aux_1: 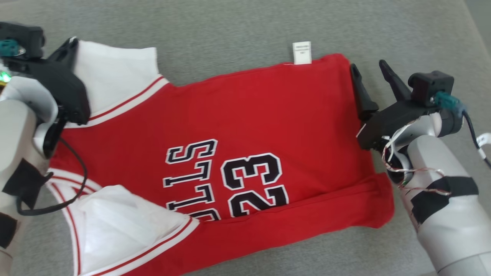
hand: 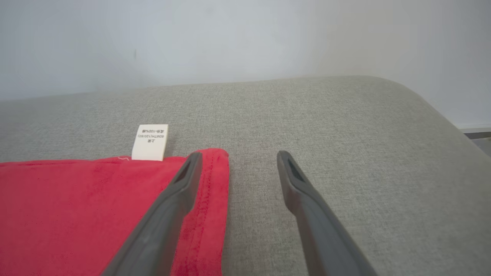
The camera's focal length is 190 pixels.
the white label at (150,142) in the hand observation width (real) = 3 centimeters
